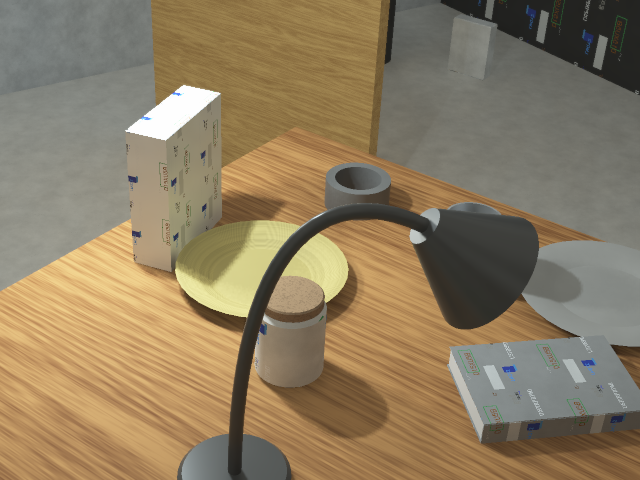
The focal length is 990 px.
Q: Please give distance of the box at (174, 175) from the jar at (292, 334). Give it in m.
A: Approximately 0.32 m
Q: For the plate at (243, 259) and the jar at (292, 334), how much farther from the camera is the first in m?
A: Approximately 0.28 m
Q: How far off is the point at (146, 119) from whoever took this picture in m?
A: Approximately 1.37 m
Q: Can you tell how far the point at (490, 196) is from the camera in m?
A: Approximately 3.27 m
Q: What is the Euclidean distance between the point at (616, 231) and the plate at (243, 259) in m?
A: Approximately 1.96 m
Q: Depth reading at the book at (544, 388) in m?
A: Approximately 1.22 m
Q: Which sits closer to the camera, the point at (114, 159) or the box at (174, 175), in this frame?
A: The box at (174, 175)
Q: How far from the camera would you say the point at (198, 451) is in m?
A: Approximately 1.12 m
